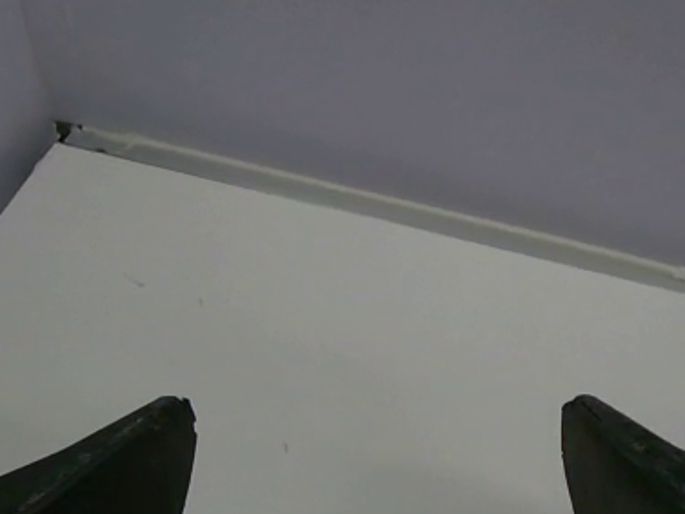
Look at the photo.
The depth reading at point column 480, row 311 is 0.589 meters.
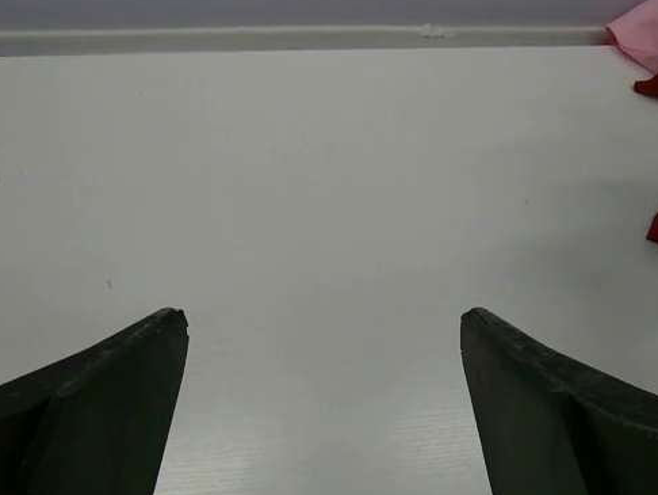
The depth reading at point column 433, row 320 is 0.422 meters.
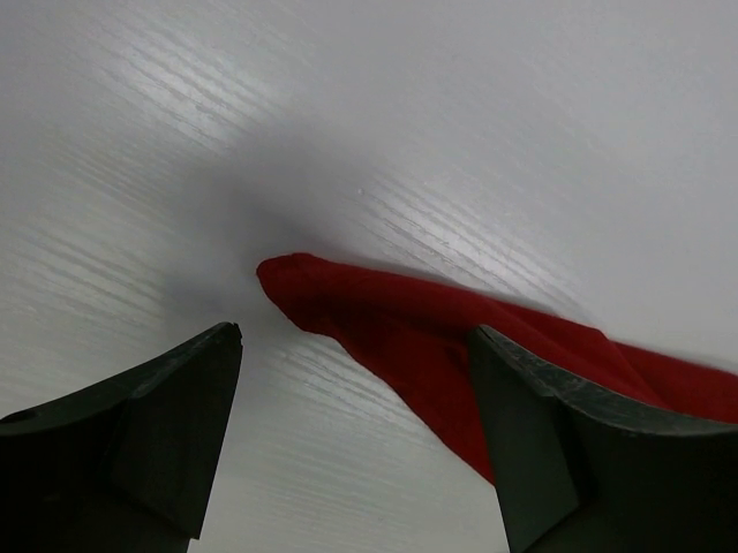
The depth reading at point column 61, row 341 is 0.147 meters.
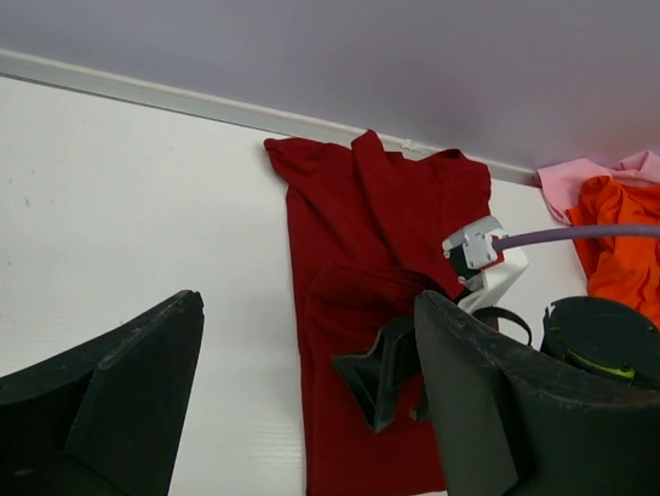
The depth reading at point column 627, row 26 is 0.478 meters.
